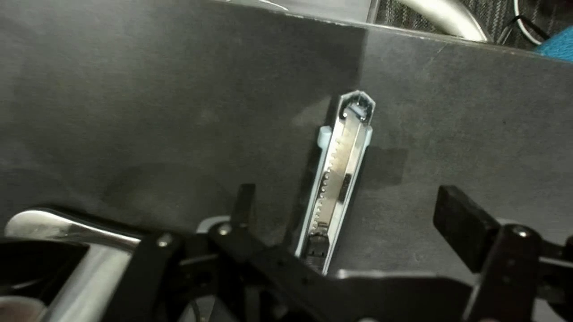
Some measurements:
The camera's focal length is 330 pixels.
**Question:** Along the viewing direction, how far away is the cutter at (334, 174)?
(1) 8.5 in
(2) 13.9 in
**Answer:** 1

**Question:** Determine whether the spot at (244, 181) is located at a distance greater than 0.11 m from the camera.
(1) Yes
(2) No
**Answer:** 1

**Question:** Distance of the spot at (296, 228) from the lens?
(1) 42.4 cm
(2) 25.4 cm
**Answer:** 2

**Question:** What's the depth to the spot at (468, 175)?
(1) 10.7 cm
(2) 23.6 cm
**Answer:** 2

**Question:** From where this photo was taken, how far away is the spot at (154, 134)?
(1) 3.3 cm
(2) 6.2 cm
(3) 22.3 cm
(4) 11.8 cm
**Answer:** 3

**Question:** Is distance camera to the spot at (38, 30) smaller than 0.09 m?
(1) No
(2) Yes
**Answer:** 1

